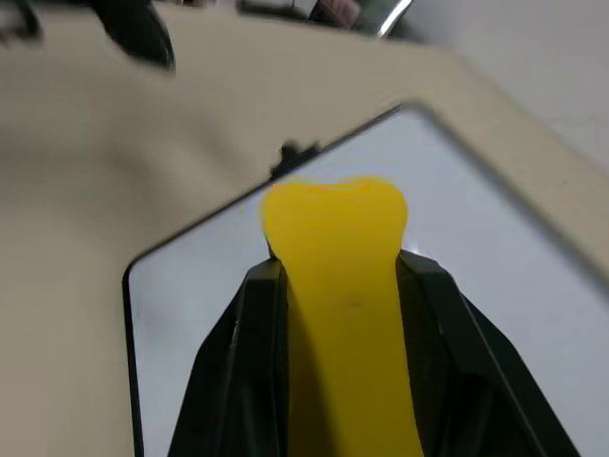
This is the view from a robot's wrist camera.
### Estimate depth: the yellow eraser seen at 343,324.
About 3.5 in.

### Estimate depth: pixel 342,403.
About 3.3 in.

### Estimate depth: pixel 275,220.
About 3.9 in.

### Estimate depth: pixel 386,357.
About 3.5 in.

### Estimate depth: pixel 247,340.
About 2.6 in.

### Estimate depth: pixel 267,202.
About 3.9 in.

